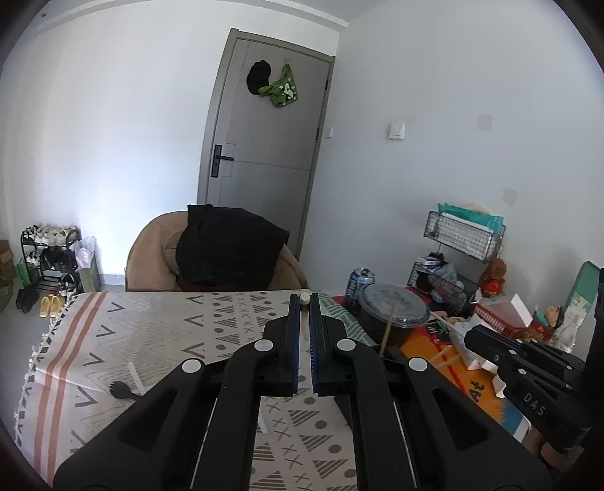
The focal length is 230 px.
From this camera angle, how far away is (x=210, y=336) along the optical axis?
0.39 metres

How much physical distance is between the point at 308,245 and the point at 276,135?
90.2 cm

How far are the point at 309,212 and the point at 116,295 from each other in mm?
1595

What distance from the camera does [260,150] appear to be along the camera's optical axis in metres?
1.59

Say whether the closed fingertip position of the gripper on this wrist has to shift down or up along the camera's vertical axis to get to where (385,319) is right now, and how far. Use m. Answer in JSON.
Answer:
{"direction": "down", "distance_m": 0.109}

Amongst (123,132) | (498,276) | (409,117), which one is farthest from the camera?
(123,132)

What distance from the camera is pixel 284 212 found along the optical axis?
185.3cm

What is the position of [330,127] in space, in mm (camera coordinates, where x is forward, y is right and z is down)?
(1596, 217, -865)

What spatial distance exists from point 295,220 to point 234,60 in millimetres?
1376

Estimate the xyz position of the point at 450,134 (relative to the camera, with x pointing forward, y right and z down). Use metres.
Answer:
(0.740, 0.617, -0.443)

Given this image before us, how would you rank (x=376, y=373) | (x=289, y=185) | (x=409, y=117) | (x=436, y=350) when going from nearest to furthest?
1. (x=376, y=373)
2. (x=436, y=350)
3. (x=409, y=117)
4. (x=289, y=185)

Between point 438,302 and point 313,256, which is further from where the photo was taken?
point 313,256

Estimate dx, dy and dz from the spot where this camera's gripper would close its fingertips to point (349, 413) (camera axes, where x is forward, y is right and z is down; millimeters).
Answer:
(139, 71, 219)

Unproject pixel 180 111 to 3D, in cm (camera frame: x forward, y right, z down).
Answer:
(124.8, -83.1, -89.0)

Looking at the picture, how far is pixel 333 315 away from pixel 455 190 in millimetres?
688

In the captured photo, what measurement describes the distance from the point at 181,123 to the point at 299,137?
0.89 metres

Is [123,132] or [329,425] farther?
[123,132]

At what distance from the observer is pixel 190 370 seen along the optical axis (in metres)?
0.06

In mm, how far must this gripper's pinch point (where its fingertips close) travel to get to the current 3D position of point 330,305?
453

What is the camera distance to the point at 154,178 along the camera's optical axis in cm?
135.0

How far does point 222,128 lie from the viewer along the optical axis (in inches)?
55.67

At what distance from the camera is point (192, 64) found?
1.13m

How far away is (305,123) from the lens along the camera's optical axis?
1.64m

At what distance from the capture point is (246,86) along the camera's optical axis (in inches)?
53.20

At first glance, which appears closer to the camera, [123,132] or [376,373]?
[376,373]

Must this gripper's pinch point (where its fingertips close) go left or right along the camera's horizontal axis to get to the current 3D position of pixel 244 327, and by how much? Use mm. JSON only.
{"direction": "left", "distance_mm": 118}

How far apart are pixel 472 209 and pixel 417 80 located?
0.70m
